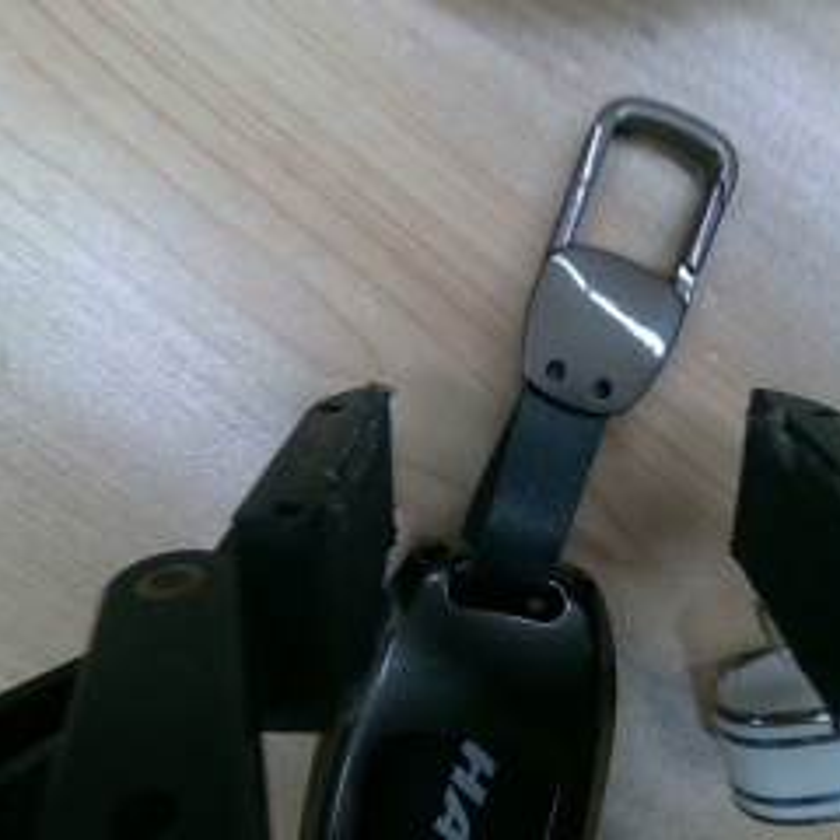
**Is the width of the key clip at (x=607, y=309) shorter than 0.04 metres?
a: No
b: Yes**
b

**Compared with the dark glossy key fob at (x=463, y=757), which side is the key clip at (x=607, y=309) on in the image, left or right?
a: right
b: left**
a

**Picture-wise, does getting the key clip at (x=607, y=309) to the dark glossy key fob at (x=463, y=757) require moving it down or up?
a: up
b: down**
b

